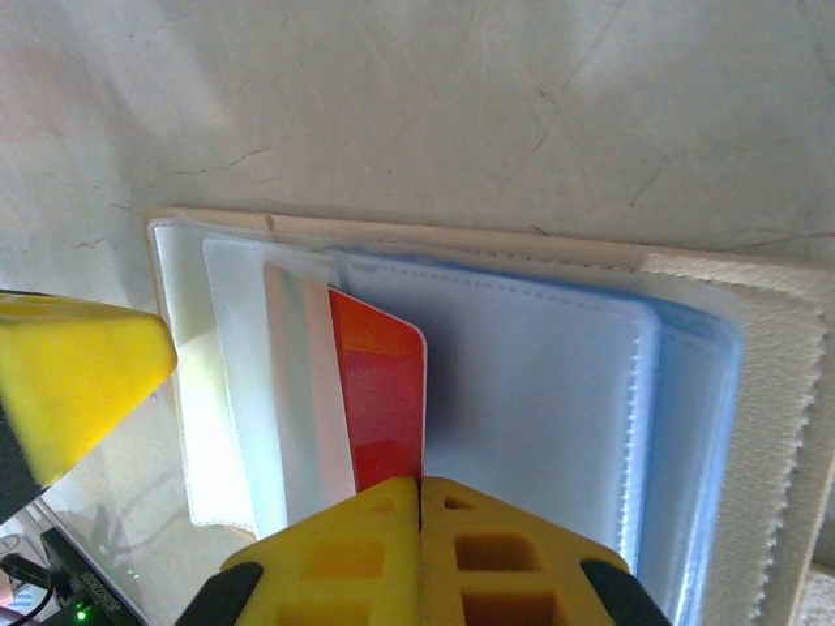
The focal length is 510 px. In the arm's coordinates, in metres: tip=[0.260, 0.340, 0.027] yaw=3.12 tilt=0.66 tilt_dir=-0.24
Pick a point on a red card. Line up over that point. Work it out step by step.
Red card: at (381, 391)
Going straight down, the gripper lands at: (452, 478)
Error right in the picture ≈ -0.010 m
Error up in the picture ≈ 0.020 m
Picture right, in the arm's axes = (cos(yaw), sin(yaw)) = (cos(3.12), sin(3.12)) = (-1.000, 0.022)
Picture up, in the arm's axes = (-sin(yaw), cos(yaw)) = (-0.022, -1.000)
Move = error right · picture right + error up · picture up = -0.010 · (-1.000, 0.022) + 0.020 · (-0.022, -1.000) = (0.010, -0.020) m
Goal = tip + move = (0.260, 0.340) + (0.010, -0.020) = (0.270, 0.320) m
Distance to move = √(0.010² + (-0.020)²) = 0.022 m
Lined up already (within 0.02 m)? 0.022 ≥ 0.02, so no
